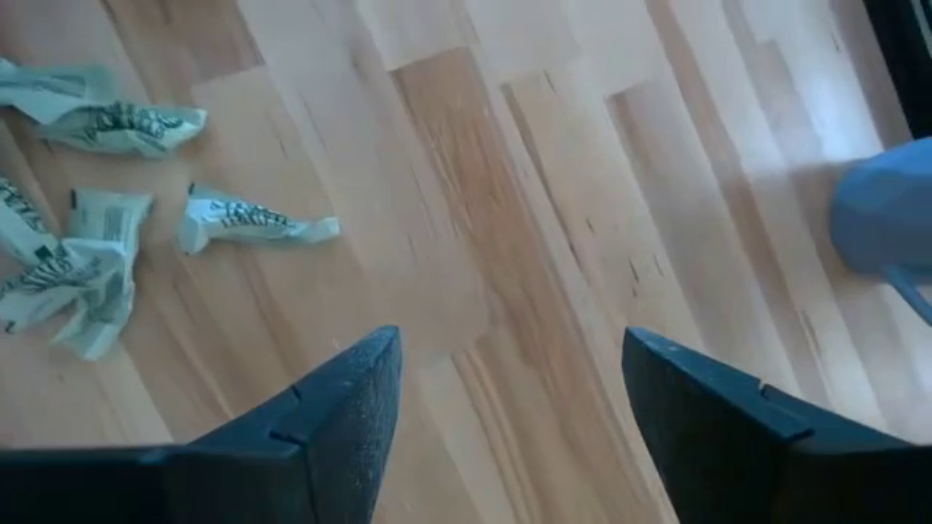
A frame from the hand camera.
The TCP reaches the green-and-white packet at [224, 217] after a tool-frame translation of 0.097 m to the left, 0.013 m up and 0.065 m forward.
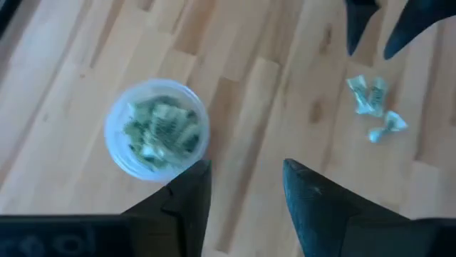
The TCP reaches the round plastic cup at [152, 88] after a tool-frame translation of 0.094 m to the left, 0.013 m up and 0.152 m forward.
